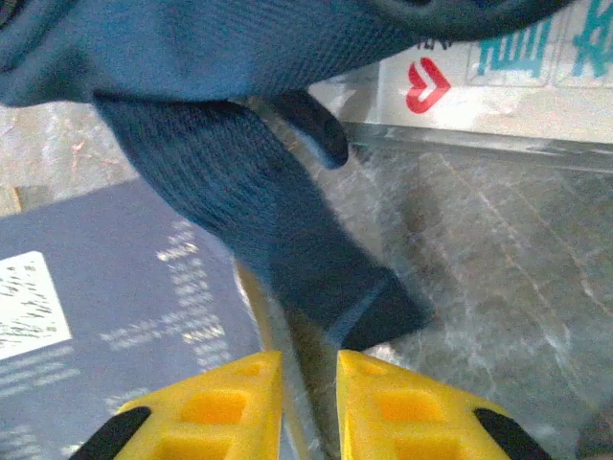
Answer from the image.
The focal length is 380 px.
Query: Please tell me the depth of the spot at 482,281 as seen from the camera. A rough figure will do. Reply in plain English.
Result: I'd estimate 81 mm.
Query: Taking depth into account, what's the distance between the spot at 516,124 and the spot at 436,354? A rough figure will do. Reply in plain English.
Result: I get 54 mm.
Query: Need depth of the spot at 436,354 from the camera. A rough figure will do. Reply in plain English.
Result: Close to 90 mm.
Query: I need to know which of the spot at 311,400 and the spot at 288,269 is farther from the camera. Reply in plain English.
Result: The spot at 311,400 sits farther back.
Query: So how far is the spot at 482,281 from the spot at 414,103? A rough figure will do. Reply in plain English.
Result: Straight line: 42 mm.
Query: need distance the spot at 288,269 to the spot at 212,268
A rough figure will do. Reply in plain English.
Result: Roughly 27 mm.
